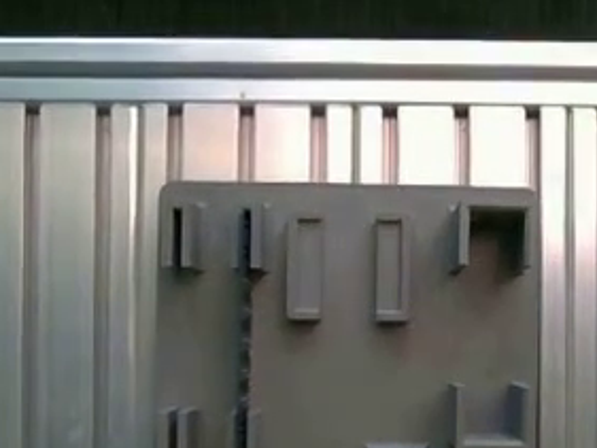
Q1. Is the spot at pixel (28, 90) more distant from the camera than 90 centimetres?
A1. no

Q2. how far away is the spot at pixel (561, 111) from the spot at pixel (58, 13)
No need to be exact. Reply in plain English.
A2. Around 107 centimetres.

Q3. How far into the scene is the spot at pixel (561, 111), counting from the camera? No need to be exact. Reply in plain English.
A3. Approximately 47 centimetres.

Q4. what depth is the spot at pixel (205, 366) at
No need to be exact. Reply in plain English.
A4. About 46 centimetres from the camera.

Q5. If you measured from the camera, would the spot at pixel (58, 13) or the spot at pixel (449, 315) be closer? Reply in plain English.
A5. Pretty sure it's the spot at pixel (449, 315).

Q6. What is the depth value of the spot at pixel (370, 117)? No need to be exact. Reply in plain English.
A6. The camera is 48 centimetres from the spot at pixel (370, 117).

Q7. How much is the distance from the spot at pixel (205, 366) to the spot at pixel (449, 315)? No need to be exact. Reply in plain English.
A7. About 13 centimetres apart.

Q8. Estimate how far from the lens the spot at pixel (500, 213) is. No need to be exact. Reply in plain English.
A8. It's roughly 42 centimetres from the lens.

